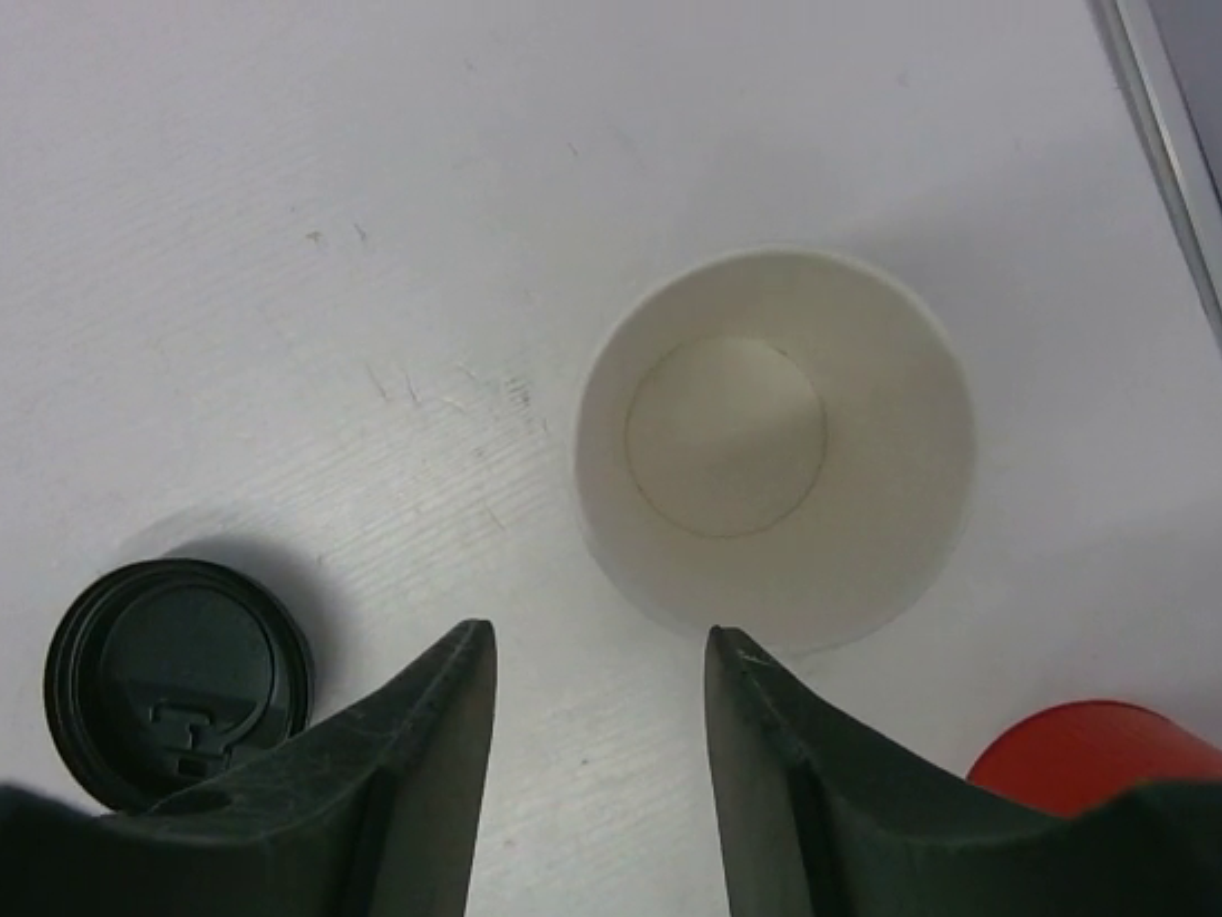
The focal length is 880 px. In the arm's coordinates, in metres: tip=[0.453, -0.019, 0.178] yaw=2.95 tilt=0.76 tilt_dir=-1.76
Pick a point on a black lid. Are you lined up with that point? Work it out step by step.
Black lid: pixel (179, 681)
Spot straight below the gripper: (602, 573)
Gap right in the picture ≈ -0.152 m
Gap up in the picture ≈ -0.052 m
Picture right, in the arm's axes = (cos(yaw), sin(yaw)) = (cos(2.95), sin(2.95)) = (-0.982, 0.190)
Picture up, in the arm's axes = (-sin(yaw), cos(yaw)) = (-0.190, -0.982)
Move = gap right * picture right + gap up * picture up = -0.152 * (-0.982, 0.190) + (-0.052) * (-0.190, -0.982) = (0.159, 0.022) m
Target = tip + move = (0.453, -0.019) + (0.159, 0.022) = (0.612, 0.003) m
Distance to move = sqrt(0.159^2 + 0.022^2) = 0.161 m
Lined up (within 0.02 m)? 0.161 >= 0.02, so no
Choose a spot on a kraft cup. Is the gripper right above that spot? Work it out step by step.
Kraft cup: pixel (774, 447)
Spot straight below the gripper: (602, 573)
Gap right in the picture ≈ 0.060 m
Gap up in the picture ≈ 0.031 m
Picture right, in the arm's axes = (cos(yaw), sin(yaw)) = (cos(2.95), sin(2.95)) = (-0.982, 0.190)
Picture up, in the arm's axes = (-sin(yaw), cos(yaw)) = (-0.190, -0.982)
Move = gap right * picture right + gap up * picture up = 0.060 * (-0.982, 0.190) + 0.031 * (-0.190, -0.982) = (-0.065, -0.019) m
Target = tip + move = (0.453, -0.019) + (-0.065, -0.019) = (0.388, -0.038) m
Distance to move = sqrt((-0.065)^2 + (-0.019)^2) = 0.068 m
Lined up (within 0.02 m)? 0.068 >= 0.02, so no
